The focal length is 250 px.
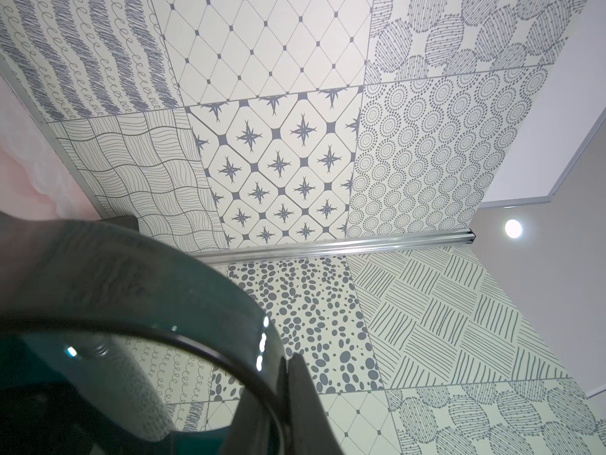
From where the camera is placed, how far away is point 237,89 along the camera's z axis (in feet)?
1.486

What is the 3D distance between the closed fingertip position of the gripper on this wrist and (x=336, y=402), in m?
0.479

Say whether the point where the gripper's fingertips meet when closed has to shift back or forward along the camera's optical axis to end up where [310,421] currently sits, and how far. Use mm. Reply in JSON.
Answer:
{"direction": "back", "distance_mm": 30}

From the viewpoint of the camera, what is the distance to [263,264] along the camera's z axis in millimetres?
729

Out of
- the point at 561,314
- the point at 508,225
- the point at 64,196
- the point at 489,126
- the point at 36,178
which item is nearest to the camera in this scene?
the point at 36,178

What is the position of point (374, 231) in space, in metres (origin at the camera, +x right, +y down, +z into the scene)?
(0.195, 0.008, 0.740)

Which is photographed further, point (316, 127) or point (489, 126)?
point (489, 126)

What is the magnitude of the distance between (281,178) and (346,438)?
483 millimetres

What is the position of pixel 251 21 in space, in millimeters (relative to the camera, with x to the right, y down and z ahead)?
(-83, -306, 392)

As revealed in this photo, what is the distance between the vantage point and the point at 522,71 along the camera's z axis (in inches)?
19.76

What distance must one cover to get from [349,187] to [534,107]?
43.6 centimetres

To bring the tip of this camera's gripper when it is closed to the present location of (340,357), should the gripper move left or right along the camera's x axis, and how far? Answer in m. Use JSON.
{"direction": "right", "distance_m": 0.084}

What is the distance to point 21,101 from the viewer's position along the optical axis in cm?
38.7

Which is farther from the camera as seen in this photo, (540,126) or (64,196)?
(540,126)

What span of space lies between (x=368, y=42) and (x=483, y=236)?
2.028 feet

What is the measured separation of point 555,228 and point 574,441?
527 mm

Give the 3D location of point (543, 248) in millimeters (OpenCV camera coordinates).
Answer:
(628, 52, 747)

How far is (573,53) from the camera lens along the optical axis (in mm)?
558

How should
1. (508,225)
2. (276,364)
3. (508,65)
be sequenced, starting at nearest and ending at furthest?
(276,364)
(508,65)
(508,225)

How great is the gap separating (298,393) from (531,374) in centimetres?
65.6

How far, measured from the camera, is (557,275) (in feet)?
2.256

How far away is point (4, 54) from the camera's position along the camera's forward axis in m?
0.365

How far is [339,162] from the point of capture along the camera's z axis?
58.1cm

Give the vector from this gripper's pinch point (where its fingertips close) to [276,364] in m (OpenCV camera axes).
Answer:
(0.002, -0.013, -0.023)

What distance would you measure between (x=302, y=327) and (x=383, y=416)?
0.211 meters

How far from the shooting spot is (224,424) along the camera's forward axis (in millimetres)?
468

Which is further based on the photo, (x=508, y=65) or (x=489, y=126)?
(x=489, y=126)
